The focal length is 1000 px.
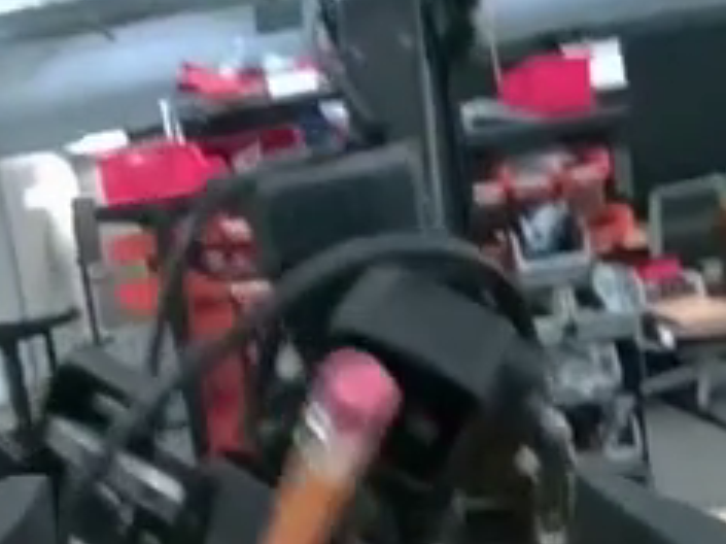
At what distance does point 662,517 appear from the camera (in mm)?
94

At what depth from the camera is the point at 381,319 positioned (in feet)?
0.88

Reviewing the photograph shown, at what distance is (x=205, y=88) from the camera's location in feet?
12.09

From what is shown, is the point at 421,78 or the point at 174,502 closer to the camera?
the point at 174,502

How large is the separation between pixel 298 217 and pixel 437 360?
0.09 metres

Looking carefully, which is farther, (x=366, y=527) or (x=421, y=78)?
(x=421, y=78)

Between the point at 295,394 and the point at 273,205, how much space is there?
0.07 metres

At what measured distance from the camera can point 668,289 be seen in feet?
8.14

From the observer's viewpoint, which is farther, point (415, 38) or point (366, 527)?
point (415, 38)

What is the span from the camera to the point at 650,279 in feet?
8.29

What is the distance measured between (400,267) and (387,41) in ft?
0.68

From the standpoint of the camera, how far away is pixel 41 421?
294 mm

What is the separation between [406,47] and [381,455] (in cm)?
23.3

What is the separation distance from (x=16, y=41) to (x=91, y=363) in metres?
4.99

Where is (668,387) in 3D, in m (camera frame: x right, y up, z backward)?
(1.191, -0.469, -4.169)

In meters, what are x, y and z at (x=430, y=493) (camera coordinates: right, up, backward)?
(0.018, -0.062, -0.284)

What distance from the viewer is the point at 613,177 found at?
2.21m

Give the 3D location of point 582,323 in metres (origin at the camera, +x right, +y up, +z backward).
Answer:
(0.442, -0.110, -2.157)

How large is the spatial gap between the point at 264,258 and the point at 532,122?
193.1cm

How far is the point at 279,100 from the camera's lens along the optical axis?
11.931ft

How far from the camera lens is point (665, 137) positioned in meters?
4.30
